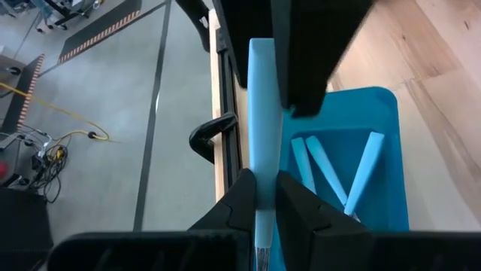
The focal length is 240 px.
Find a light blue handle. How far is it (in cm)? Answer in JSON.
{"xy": [262, 114], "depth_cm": 9.6}
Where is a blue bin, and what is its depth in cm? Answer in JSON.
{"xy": [376, 120], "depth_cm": 24.8}
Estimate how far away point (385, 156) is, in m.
0.246
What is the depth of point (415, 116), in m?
0.260
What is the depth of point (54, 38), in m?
3.590
